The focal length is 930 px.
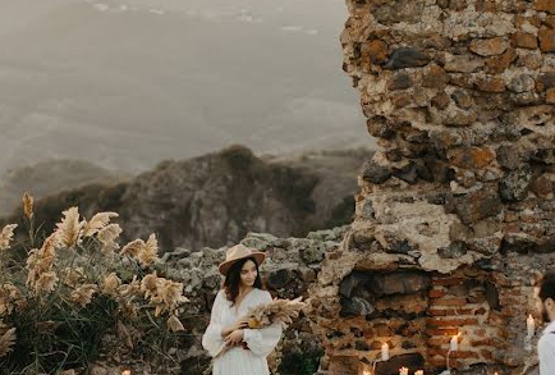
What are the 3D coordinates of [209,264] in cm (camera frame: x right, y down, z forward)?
(-101, 113, 1365)

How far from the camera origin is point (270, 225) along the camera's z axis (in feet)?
96.6

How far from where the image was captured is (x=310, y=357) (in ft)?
39.6

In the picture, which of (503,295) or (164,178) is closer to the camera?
(503,295)

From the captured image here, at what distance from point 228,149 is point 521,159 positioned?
73.1 ft

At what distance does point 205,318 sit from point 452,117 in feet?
15.3

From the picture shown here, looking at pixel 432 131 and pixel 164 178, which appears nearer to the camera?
pixel 432 131

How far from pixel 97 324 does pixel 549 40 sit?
5.60 m

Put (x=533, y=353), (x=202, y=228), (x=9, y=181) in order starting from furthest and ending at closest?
(x=9, y=181), (x=202, y=228), (x=533, y=353)

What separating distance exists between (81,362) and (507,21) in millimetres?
5634

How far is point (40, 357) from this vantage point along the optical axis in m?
8.82

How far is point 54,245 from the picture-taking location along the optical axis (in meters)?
9.28

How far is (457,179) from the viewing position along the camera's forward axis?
10063 mm

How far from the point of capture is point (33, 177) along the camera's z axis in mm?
52547

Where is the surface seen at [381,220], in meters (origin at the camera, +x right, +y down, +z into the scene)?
(1.12, 0.36, 10.16)

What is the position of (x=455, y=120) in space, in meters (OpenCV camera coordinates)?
(1.88, -0.70, 10.01)

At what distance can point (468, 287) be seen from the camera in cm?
1013

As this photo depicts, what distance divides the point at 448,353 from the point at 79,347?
3.86 metres

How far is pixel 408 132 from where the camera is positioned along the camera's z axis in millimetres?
10096

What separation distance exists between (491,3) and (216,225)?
19791mm

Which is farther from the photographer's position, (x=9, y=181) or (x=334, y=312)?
(x=9, y=181)

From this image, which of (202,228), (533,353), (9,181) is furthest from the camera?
(9,181)

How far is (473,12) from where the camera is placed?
32.7 feet
